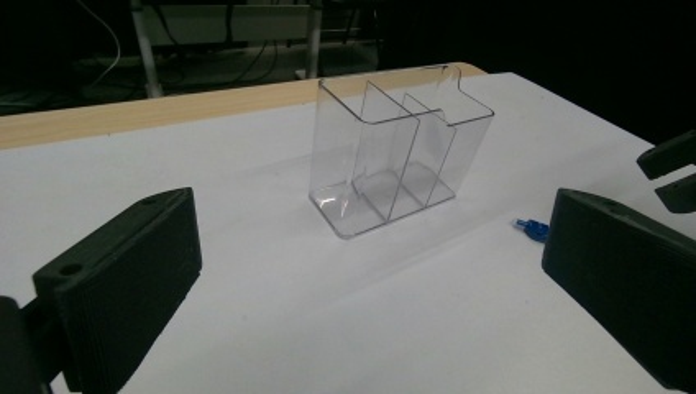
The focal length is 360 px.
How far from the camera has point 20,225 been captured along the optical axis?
0.784 feet

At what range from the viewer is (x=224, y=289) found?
0.225m

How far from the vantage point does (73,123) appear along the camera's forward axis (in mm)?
365

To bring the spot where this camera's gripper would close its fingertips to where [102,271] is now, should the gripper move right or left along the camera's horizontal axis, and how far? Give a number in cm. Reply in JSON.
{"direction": "left", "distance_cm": 5.0}

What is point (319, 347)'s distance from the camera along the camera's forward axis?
20.6 cm

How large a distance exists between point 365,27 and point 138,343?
2582 millimetres

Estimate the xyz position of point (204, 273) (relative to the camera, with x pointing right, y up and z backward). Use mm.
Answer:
(-94, -50, -231)

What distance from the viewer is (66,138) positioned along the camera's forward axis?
0.346 metres

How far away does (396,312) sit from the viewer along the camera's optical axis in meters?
0.229

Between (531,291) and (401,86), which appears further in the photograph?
(401,86)

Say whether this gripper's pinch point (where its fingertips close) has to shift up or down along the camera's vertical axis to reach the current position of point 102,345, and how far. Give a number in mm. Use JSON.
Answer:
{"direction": "down", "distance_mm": 22}

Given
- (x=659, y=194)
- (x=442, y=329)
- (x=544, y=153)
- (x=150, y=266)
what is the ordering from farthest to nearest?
(x=544, y=153)
(x=659, y=194)
(x=442, y=329)
(x=150, y=266)

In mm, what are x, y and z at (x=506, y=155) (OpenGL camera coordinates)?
(176, 47, -395)

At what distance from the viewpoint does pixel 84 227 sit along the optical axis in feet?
0.805

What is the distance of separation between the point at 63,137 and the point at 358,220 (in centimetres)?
30.9

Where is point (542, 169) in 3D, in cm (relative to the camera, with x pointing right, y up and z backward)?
(21.0, 3.0, -38.4)

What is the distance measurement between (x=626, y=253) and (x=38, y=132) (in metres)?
0.460

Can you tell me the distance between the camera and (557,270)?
0.089m

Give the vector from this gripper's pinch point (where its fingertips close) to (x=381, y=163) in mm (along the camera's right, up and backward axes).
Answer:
(12, 24, -120)

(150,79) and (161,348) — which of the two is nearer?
(161,348)

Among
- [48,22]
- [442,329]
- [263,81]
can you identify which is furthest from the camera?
[263,81]

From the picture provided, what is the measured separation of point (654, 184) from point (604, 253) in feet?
1.401

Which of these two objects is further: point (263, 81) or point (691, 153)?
point (263, 81)

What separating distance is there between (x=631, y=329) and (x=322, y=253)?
0.202 metres

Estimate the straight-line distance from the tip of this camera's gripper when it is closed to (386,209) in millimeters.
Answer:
163

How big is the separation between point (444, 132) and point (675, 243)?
190 mm

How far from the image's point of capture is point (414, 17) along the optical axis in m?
1.232
